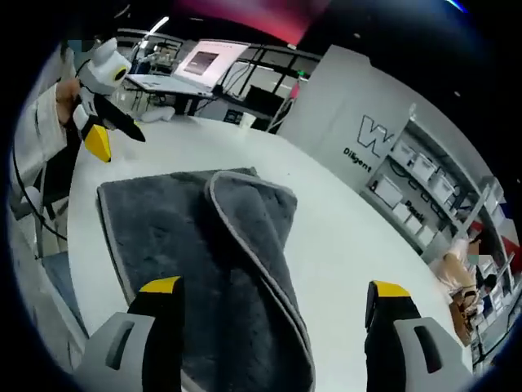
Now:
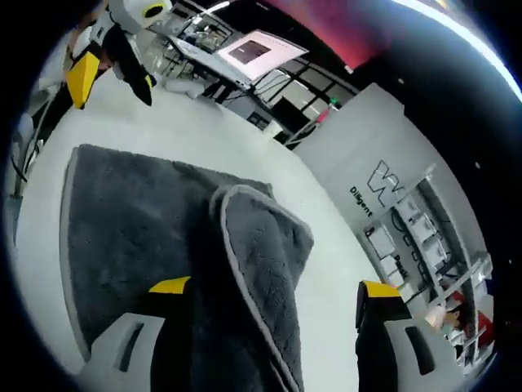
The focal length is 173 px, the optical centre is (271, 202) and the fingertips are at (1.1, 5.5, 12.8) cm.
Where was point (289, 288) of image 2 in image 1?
[276, 238]
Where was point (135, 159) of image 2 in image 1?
[145, 181]
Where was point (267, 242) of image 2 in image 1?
[253, 208]
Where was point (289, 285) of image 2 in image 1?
[276, 235]
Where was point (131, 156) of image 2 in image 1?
[141, 179]
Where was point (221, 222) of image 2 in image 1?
[212, 199]
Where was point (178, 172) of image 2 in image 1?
[176, 179]
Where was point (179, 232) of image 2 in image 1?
[188, 217]
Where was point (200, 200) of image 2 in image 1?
[197, 193]
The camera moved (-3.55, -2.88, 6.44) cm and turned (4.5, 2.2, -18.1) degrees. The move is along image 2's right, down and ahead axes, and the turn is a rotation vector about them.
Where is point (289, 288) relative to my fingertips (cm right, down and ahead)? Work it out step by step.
In image 1: (276, 238)
Lens distortion: too large to triangulate
Depth ≈ 13.6 cm
Right of the camera ≈ 1.6 cm
Down from the camera ≈ 7.4 cm
From the fingertips = (right, down, depth) − fingertips = (1.6, 7.4, 13.6) − (1.1, 5.5, 12.8) = (0.5, 1.9, 0.8) cm
Between the fingers? no
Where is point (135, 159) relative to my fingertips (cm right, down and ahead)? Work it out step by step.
In image 1: (145, 181)
Lens distortion: too large to triangulate
Depth ≈ 14.2 cm
Right of the camera ≈ -14.8 cm
Down from the camera ≈ -4.7 cm
From the fingertips = (right, down, depth) − fingertips = (-14.8, -4.7, 14.2) − (1.1, 5.5, 12.8) = (-15.9, -10.2, 1.4) cm
Between the fingers? no
